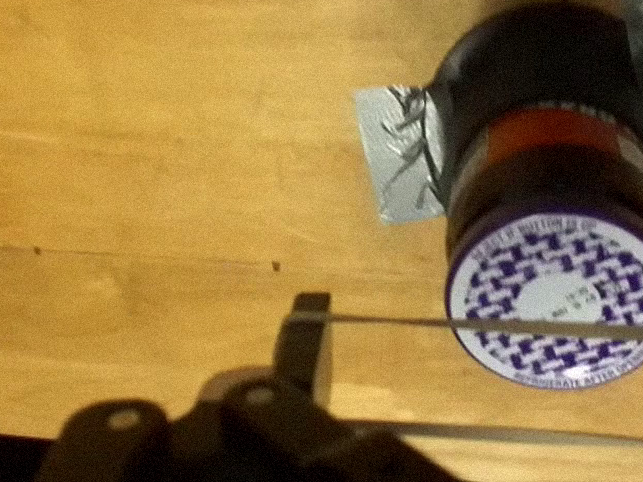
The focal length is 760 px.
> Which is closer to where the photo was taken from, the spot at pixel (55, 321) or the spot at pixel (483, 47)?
The spot at pixel (483, 47).
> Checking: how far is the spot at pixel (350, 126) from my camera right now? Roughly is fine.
35 centimeters.
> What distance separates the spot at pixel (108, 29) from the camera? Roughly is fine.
35 centimeters.
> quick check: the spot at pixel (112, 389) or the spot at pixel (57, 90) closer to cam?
The spot at pixel (57, 90).
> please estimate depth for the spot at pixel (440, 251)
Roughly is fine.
37 centimeters.
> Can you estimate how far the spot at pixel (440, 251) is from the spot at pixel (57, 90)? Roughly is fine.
20 centimeters.
